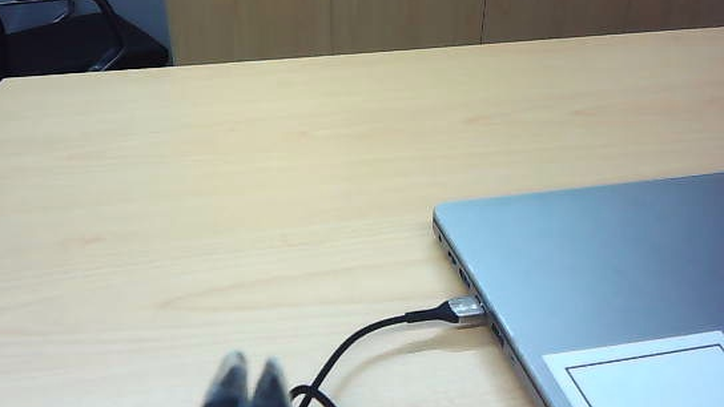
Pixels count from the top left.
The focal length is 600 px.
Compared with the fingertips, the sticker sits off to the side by 151 mm to the right.
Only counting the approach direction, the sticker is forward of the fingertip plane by 109 mm.
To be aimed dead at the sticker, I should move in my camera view down.
